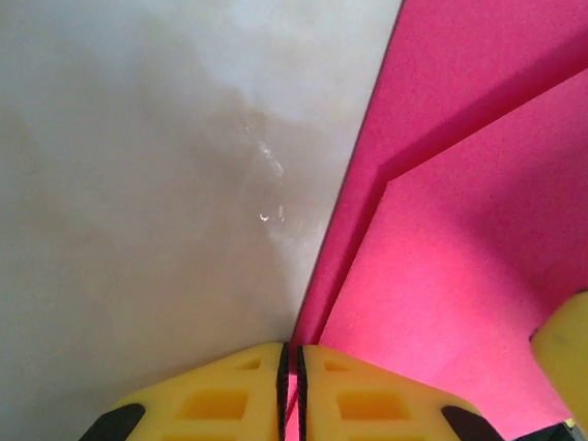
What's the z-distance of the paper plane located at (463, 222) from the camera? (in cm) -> 9.3 cm
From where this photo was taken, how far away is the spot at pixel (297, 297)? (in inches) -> 3.5 in
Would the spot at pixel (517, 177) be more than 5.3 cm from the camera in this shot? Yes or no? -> yes
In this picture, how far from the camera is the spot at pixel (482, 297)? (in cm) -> 10.9 cm
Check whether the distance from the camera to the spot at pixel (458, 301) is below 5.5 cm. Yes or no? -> no
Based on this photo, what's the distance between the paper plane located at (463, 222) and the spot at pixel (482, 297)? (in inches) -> 1.1 in
